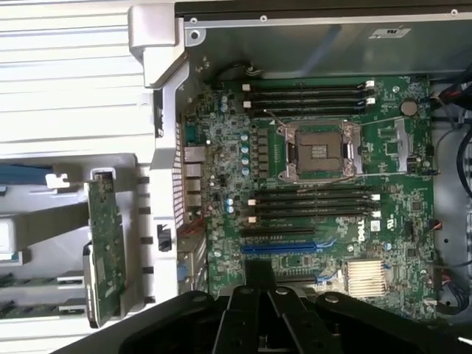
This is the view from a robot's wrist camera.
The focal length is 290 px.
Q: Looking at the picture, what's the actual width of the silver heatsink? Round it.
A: Around 4 cm.
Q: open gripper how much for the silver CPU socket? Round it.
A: Around 9 cm.
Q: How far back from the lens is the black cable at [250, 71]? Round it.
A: Around 33 cm.
